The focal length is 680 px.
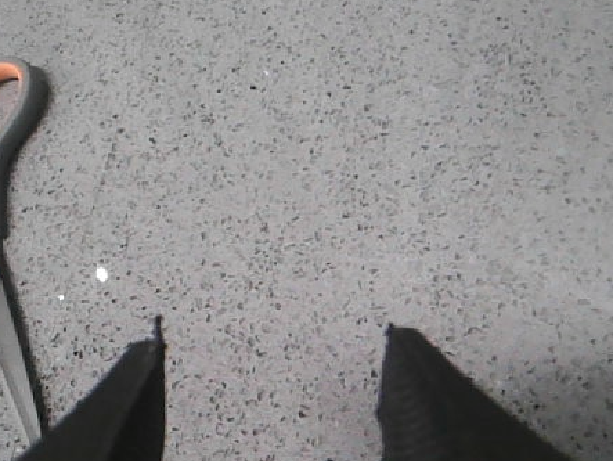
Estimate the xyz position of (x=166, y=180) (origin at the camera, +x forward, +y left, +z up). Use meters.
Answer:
(0.281, 0.059, 0.021)

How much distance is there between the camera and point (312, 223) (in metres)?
0.259

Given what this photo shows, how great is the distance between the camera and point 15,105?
0.300 m

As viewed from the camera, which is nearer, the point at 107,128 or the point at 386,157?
the point at 386,157

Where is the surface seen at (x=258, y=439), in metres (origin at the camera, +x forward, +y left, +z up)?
(0.228, 0.016, -0.069)

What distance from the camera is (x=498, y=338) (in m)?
0.228

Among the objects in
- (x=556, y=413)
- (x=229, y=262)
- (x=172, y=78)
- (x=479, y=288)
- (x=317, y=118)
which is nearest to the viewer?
(x=556, y=413)

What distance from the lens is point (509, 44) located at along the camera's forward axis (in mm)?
278

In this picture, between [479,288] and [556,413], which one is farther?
[479,288]

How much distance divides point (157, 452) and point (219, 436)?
13.0 cm

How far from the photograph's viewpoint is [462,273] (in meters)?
0.240

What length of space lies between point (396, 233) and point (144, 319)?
0.100 m

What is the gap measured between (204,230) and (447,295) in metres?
0.096

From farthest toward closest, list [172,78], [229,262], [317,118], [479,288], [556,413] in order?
1. [172,78]
2. [317,118]
3. [229,262]
4. [479,288]
5. [556,413]

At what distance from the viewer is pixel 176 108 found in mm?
297

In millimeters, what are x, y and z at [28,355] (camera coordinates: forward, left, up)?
(257, 106, -47)

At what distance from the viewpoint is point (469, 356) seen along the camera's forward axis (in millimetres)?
227

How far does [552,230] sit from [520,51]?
80 millimetres

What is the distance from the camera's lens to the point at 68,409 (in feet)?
0.804

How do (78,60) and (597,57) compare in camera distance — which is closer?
(597,57)

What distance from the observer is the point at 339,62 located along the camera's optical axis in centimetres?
29.1

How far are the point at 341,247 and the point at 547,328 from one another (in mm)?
75
